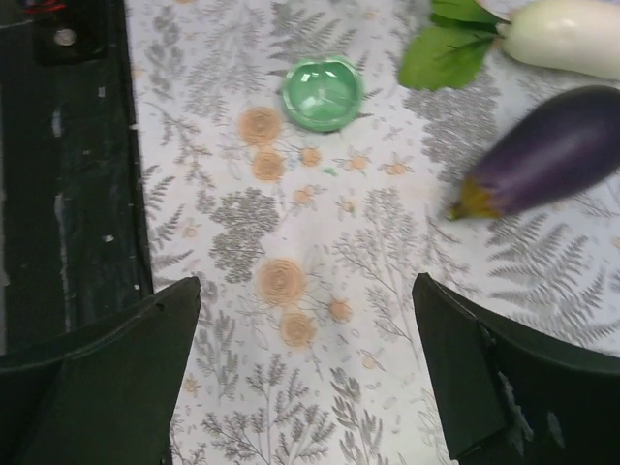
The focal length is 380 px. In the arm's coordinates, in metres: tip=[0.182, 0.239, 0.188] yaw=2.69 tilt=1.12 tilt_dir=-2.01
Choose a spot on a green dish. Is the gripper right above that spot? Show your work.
Green dish: pixel (322, 89)
Spot straight below the gripper: (315, 310)
Gap right in the image ≈ 0.006 m
Gap up in the image ≈ 0.199 m
Image right, in the arm's axes = (cos(yaw), sin(yaw)) = (cos(2.69), sin(2.69)) = (-0.900, 0.436)
Image up, in the arm's axes = (-sin(yaw), cos(yaw)) = (-0.436, -0.900)
Move = gap right × image right + gap up × image up = 0.006 × (-0.900, 0.436) + 0.199 × (-0.436, -0.900) = (-0.092, -0.176) m
Target = tip + move = (0.182, 0.239) + (-0.092, -0.176) = (0.090, 0.063) m
Length of the move = √((-0.092)² + (-0.176)²) = 0.199 m
Lined up (within 0.02 m)? 0.199 ≥ 0.02, so no
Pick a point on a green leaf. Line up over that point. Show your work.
Green leaf: pixel (444, 57)
Spot straight below the gripper: (315, 310)
Gap right in the image ≈ 0.119 m
Gap up in the image ≈ 0.229 m
Image right, in the arm's axes = (cos(yaw), sin(yaw)) = (cos(2.69), sin(2.69)) = (-0.900, 0.436)
Image up, in the arm's axes = (-sin(yaw), cos(yaw)) = (-0.436, -0.900)
Move = gap right × image right + gap up × image up = 0.119 × (-0.900, 0.436) + 0.229 × (-0.436, -0.900) = (-0.207, -0.154) m
Target = tip + move = (0.182, 0.239) + (-0.207, -0.154) = (-0.025, 0.085) m
Length of the move = √((-0.207)² + (-0.154)²) = 0.258 m
Lined up before the move (within 0.02 m)? 0.258 ≥ 0.02, so no
